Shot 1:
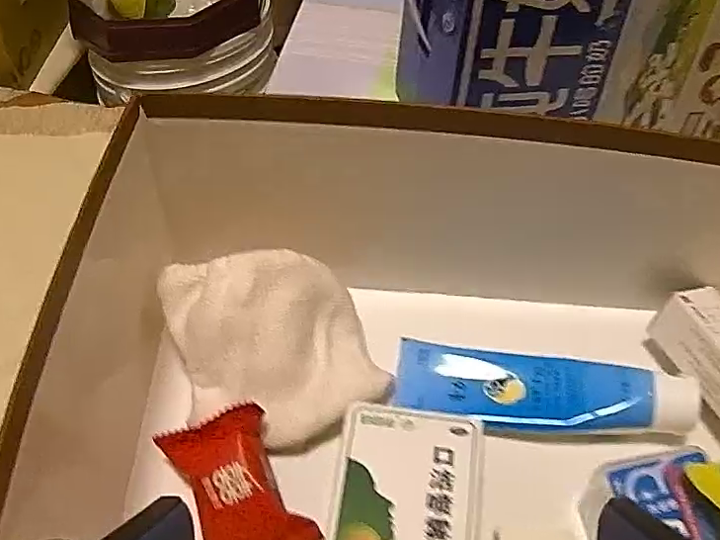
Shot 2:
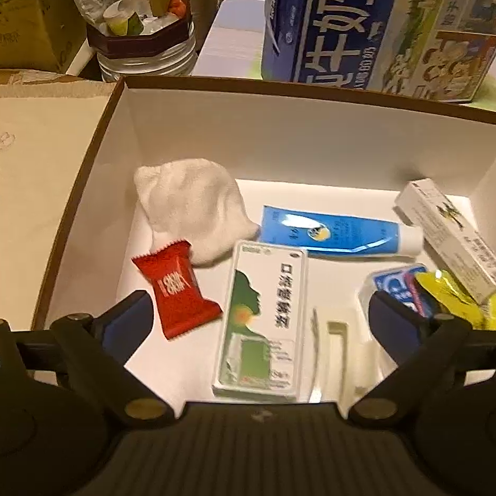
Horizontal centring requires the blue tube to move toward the left.
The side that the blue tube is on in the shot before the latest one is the right.
